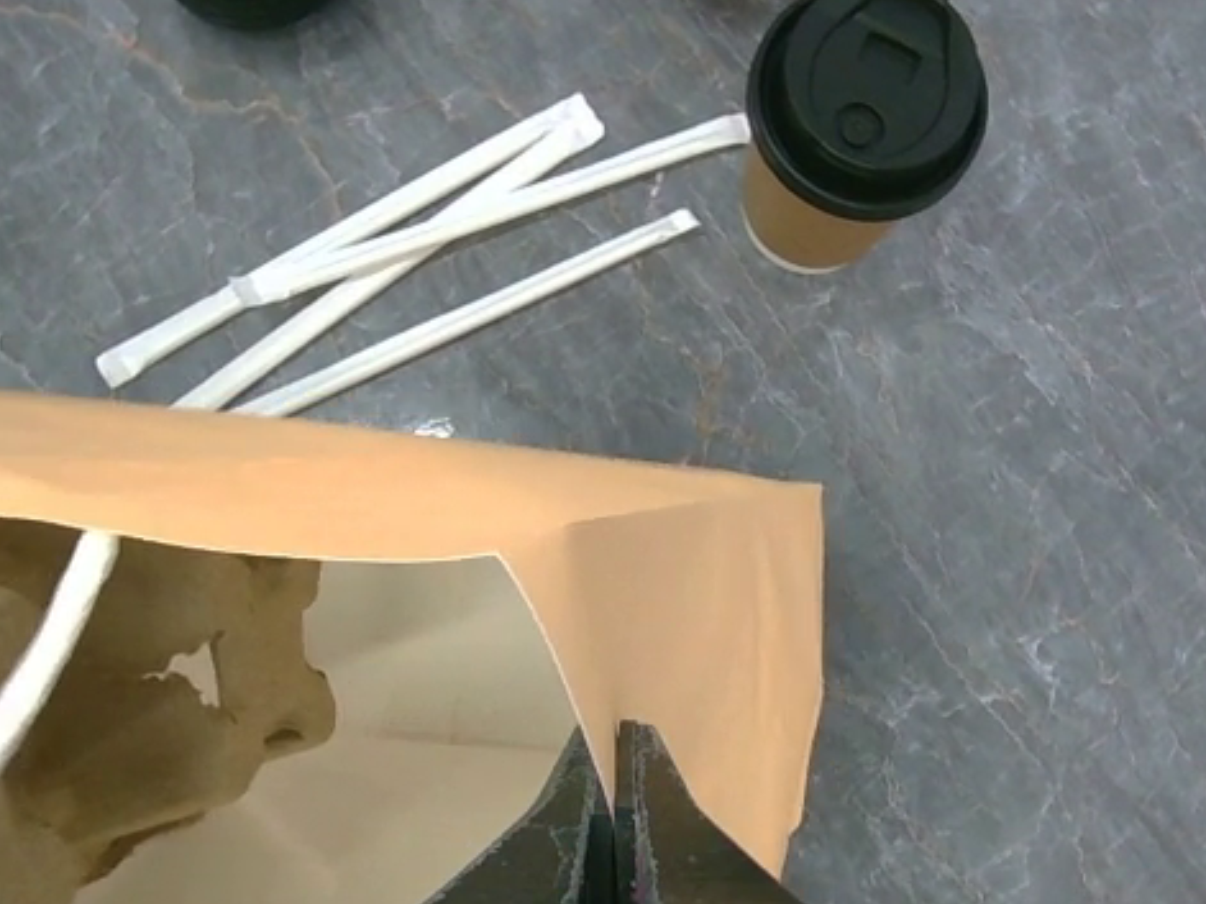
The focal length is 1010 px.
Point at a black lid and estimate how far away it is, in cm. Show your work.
Pixel: (866, 78)
Endpoints: (748, 103), (987, 103)
Span in the image = 987 - 748 = 239 px
True span ≈ 8.7 cm
Distance from the camera = focal length × true span / span in the image = 1010 × 8.7 / 239 = 36.8 cm
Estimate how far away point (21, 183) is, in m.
0.426
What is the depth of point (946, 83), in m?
0.354
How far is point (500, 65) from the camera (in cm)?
44.9
